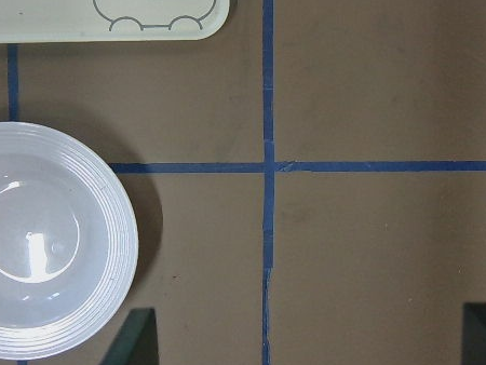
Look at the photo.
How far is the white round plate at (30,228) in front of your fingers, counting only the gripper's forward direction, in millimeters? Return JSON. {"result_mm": 319}
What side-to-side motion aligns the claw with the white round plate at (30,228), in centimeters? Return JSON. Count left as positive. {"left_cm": 24.3}
